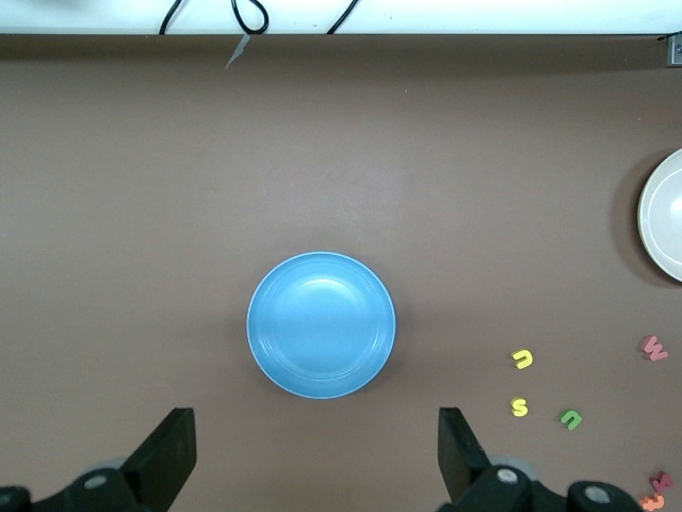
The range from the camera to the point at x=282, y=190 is 57.1 cm.
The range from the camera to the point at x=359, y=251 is 57.5 cm.
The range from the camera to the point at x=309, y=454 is 58.2 cm.
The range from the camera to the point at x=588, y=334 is 58.1 cm.
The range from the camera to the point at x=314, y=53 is 56.7 cm.
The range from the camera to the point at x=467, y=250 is 57.6 cm.
